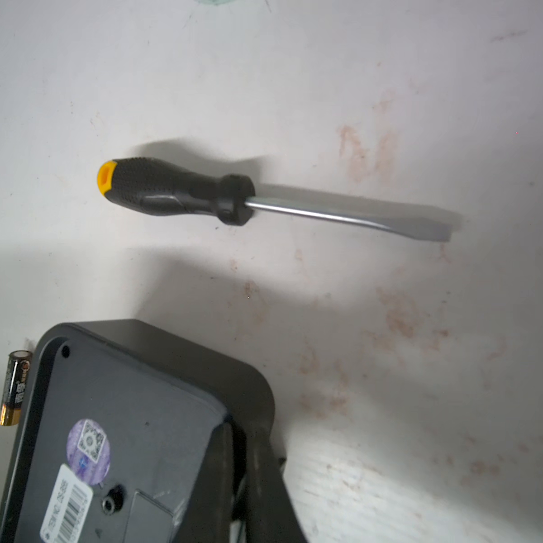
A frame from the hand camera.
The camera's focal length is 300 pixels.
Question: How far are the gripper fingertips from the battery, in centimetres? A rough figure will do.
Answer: 19 centimetres.

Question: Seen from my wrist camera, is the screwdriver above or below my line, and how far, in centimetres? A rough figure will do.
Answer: 6 centimetres up.

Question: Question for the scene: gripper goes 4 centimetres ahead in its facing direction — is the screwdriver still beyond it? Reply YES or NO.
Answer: YES.

